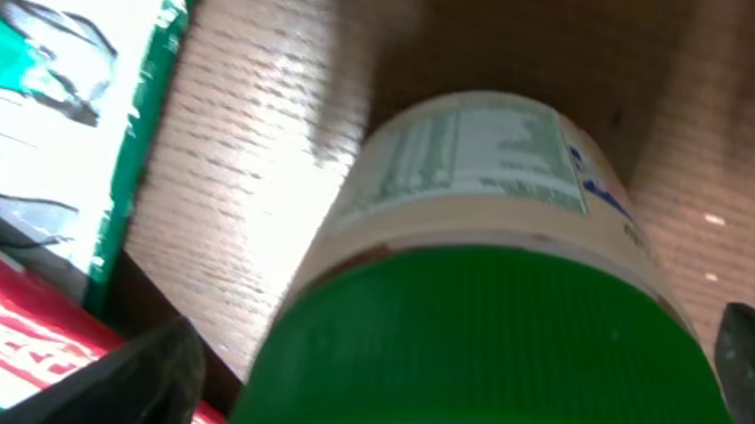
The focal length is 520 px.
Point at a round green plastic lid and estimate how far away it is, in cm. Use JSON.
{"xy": [489, 343], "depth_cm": 4.8}
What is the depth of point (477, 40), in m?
0.112
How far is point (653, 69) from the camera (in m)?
0.112
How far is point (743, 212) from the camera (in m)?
0.126
